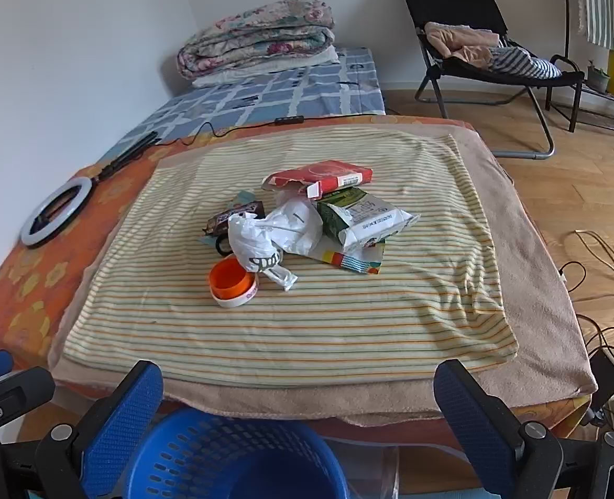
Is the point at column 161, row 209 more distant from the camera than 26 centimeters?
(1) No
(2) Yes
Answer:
(2) Yes
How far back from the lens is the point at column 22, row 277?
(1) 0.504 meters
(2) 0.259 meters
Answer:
(1) 0.504 meters
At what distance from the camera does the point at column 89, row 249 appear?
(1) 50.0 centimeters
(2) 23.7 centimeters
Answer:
(1) 50.0 centimeters
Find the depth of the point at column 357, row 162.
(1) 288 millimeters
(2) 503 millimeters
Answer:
(2) 503 millimeters
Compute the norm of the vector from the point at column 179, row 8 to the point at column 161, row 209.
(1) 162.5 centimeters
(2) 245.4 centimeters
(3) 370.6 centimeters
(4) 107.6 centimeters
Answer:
(1) 162.5 centimeters
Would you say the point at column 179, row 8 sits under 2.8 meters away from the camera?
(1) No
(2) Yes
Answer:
(2) Yes
